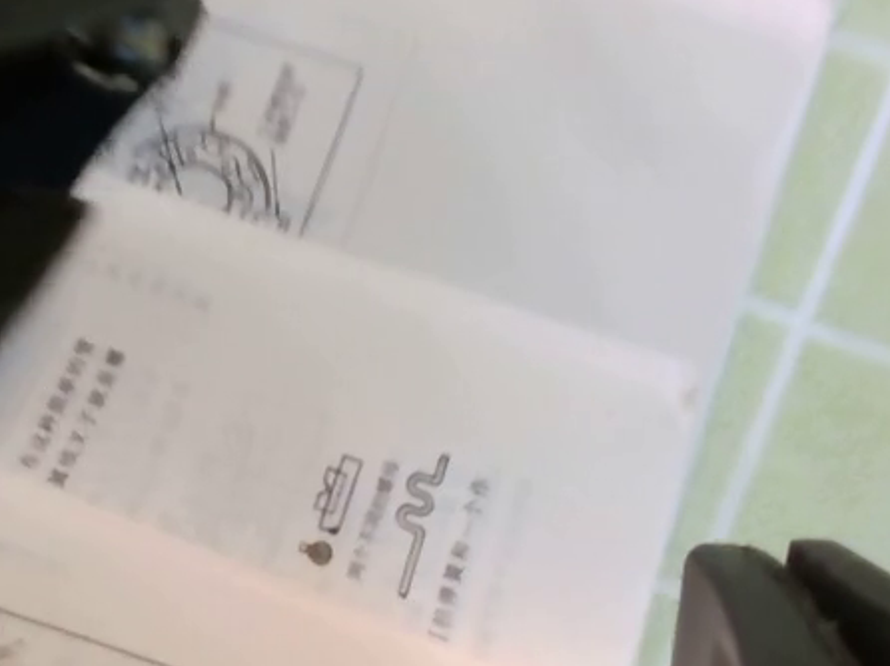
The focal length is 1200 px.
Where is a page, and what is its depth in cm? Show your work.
Position in the image: (451, 463)
Endpoints: (282, 577), (392, 273)
Size in pixels = √((392 - 282)² + (577 - 273)²) = 323 px
Actual size ≈ 6.0 cm
Depth = focal length · actual size / size in pixels = 1200 · 6.0 / 323 = 22.3 cm
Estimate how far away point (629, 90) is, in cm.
23.3
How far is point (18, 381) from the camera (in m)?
0.215
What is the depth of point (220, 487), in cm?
21.4
